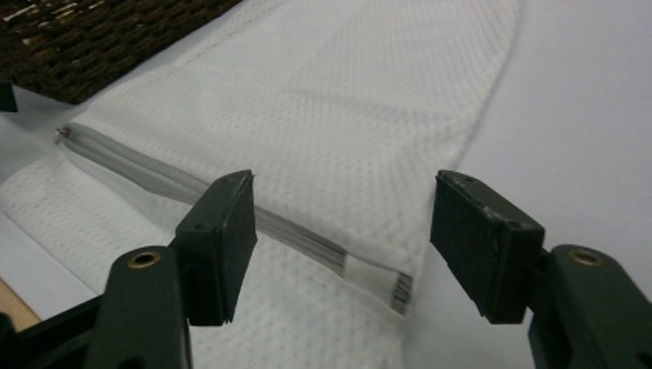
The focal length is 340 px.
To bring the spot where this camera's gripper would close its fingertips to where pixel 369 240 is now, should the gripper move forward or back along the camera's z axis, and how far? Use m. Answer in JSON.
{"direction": "forward", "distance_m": 0.041}

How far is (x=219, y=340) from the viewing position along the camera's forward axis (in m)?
0.142

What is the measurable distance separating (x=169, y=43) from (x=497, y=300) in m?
0.394

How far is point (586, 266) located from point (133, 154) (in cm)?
25.8

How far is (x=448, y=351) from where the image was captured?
0.123 meters

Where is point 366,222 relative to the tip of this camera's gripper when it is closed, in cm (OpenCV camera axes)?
(1.1, 1.2, 5.0)

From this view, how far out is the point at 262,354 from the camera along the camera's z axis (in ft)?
0.440

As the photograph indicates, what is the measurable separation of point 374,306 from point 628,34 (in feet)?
0.843

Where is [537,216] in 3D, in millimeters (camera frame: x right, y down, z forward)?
(99, 15, 155)

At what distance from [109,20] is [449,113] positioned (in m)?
0.311

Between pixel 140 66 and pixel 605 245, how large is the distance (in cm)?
39.4

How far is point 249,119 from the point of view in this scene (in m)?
0.242

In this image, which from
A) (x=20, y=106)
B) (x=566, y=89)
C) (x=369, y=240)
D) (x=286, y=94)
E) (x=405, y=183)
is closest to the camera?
(x=369, y=240)

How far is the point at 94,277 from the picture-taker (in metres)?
0.176

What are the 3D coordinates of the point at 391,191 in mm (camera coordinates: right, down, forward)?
(34, 4, 175)

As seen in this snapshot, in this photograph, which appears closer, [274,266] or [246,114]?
[274,266]

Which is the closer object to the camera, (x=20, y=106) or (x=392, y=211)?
(x=392, y=211)

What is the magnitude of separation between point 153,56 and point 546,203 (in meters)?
0.375

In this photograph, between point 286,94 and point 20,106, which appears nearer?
point 286,94

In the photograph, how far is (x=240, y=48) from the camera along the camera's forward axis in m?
0.322

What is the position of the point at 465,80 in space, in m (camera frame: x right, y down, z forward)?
(0.095, -0.070, 0.226)

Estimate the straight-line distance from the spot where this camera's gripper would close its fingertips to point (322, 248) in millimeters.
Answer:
55

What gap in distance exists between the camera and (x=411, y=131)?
20.2 cm

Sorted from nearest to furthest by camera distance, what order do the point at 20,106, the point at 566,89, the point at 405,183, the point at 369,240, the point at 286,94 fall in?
the point at 369,240
the point at 405,183
the point at 566,89
the point at 286,94
the point at 20,106

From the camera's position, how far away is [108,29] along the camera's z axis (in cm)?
30.7

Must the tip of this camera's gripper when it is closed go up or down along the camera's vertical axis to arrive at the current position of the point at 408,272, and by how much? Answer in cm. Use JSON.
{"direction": "down", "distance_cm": 3.1}

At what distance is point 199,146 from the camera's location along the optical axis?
231 millimetres
